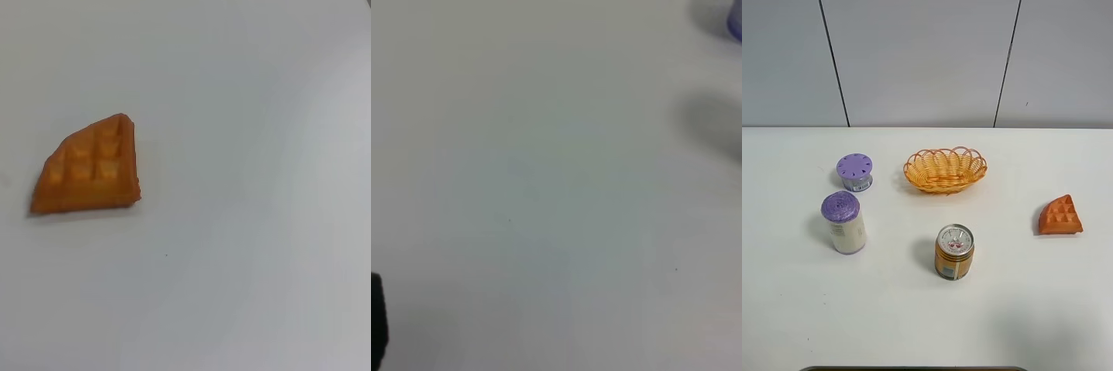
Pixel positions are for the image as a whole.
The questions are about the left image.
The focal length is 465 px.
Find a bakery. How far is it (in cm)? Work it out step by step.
Position in the image: (88, 169)
Opposite edges: (43, 167), (136, 159)
Size in the image = √((136 - 43)² + (167 - 159)²) = 93 px
Actual size ≈ 7.3 cm
Depth = focal length × actual size / size in the image = 465 × 7.3 / 93 = 36.5 cm
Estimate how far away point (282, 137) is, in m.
0.433
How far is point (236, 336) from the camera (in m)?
0.307
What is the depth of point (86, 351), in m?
0.297
